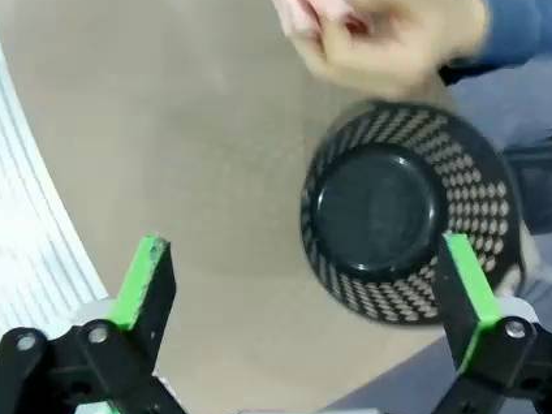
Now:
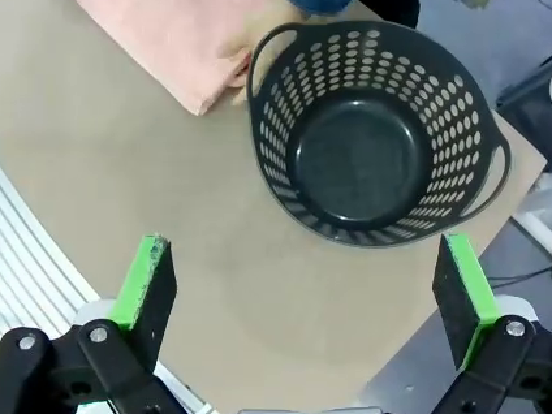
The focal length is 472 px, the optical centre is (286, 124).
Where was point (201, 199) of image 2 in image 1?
[218, 201]
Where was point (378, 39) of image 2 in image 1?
[442, 125]
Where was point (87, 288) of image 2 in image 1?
[75, 240]
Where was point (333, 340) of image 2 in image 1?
[301, 364]
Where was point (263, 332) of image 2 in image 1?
[240, 339]
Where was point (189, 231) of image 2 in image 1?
[198, 227]
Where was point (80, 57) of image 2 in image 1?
[133, 16]
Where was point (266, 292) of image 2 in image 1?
[254, 304]
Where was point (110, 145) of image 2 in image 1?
[141, 117]
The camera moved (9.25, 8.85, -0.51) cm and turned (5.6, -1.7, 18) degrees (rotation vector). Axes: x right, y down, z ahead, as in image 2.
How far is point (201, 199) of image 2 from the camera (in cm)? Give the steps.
Same point in image 1: (218, 201)
Lens distortion: small
With the camera's turn undone = (218, 201) rotated by (-5.6, 1.7, -18) degrees = (266, 264)
Disparity in x = 266 − 201 = 65 px
Pixels from centre = 266 − 286 = -20 px
Depth = (focal length × move right − pixels from centre × move ahead) / disparity = (472 × 9.25 − (-20) × (-0.51)) / 65 = (4366 − 10.2) / 65 = 4355.8 / 65 = 67.0 cm
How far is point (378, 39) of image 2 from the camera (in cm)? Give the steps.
Same point in image 1: (442, 125)
Lens distortion: too large to triangulate
Depth by eye ≈ 52.5 cm
